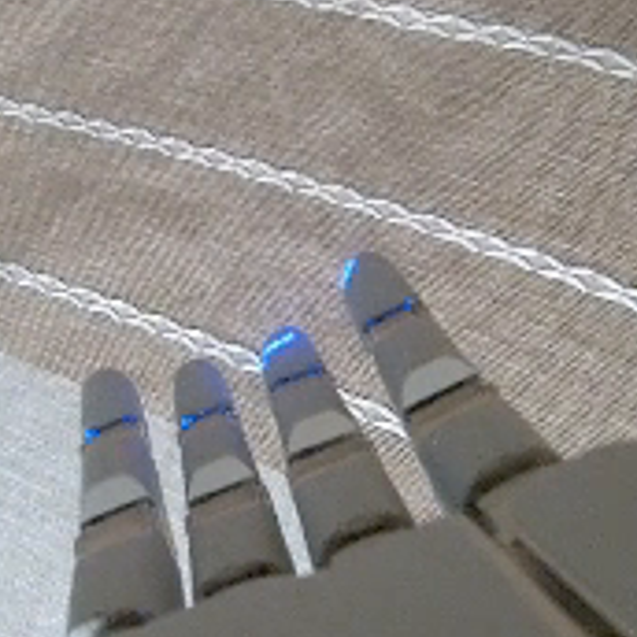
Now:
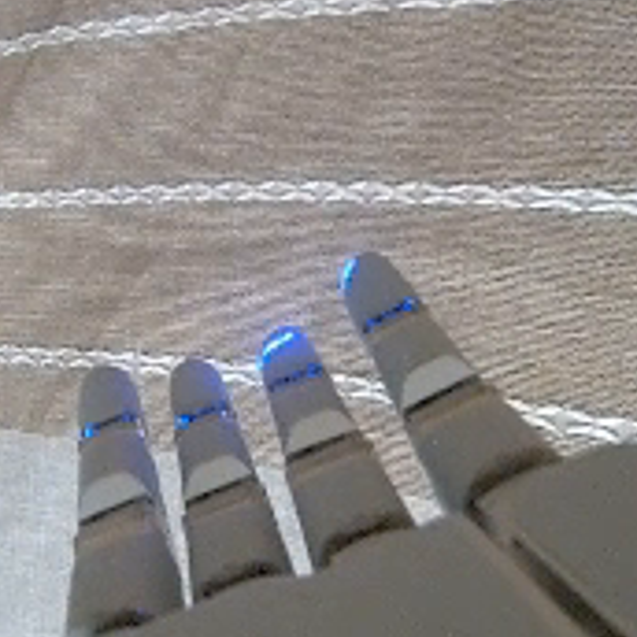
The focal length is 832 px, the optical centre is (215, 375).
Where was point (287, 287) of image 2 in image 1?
[205, 252]
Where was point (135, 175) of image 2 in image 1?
[85, 106]
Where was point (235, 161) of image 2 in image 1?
[181, 118]
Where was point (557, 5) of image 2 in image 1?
[499, 56]
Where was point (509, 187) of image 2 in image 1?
[420, 212]
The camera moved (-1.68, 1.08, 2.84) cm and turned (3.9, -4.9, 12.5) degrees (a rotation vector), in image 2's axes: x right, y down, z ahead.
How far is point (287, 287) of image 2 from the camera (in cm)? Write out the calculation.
Match in image 1: (205, 252)
Lens distortion: small, but non-square pixels can throw off triangulation
Depth by eye ≈ 50.7 cm
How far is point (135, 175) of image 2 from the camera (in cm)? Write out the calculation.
Match in image 1: (85, 106)
Lens distortion: small, but non-square pixels can throw off triangulation
Depth by eye ≈ 56.5 cm
